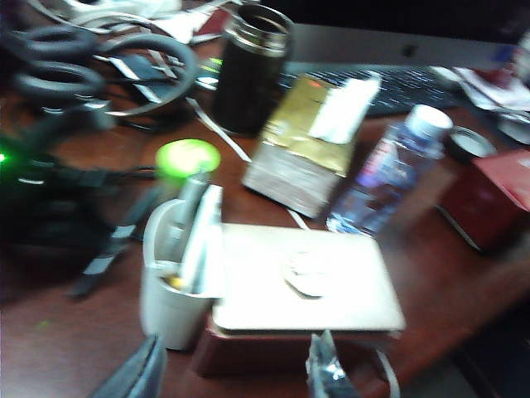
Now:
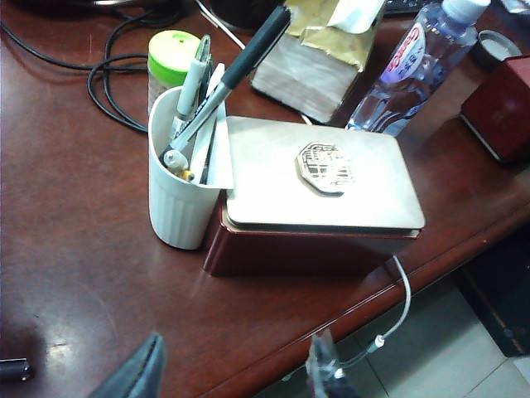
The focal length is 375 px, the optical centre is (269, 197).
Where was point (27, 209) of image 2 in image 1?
[27, 310]
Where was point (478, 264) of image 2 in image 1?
[475, 343]
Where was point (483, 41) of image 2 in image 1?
[457, 138]
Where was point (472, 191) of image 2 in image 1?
[453, 281]
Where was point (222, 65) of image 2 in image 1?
[216, 188]
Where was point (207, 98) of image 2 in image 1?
[201, 215]
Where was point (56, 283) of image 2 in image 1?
[49, 387]
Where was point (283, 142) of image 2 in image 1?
[270, 247]
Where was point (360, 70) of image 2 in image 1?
[341, 173]
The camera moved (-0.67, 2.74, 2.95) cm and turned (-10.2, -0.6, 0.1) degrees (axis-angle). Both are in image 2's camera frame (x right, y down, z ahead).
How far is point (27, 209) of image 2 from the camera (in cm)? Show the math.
In image 1: (27, 310)
Lens distortion: small
Corrected for the turn = (27, 310) rotated by (10.2, 0.6, -0.1) degrees = (41, 240)
Disparity in y = 240 - 209 = 31 px
Pixels from centre = 240 - 197 = 43 px
Depth = (focal length * move down - pixels from centre * move ahead) / disparity = (375 * 2.74 - 43 * 2.95) / 31 = (1027.5 - 126.85) / 31 = 900.65 / 31 = 29.1 cm
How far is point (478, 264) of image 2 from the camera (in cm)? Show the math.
In image 1: (475, 343)
Lens distortion: small
Corrected for the turn = (475, 343) rotated by (10.2, 0.6, -0.1) degrees = (470, 271)
Disparity in x = 470 - 478 = -8 px, too small to triangulate
Estimated depth ≈ 123.8 cm
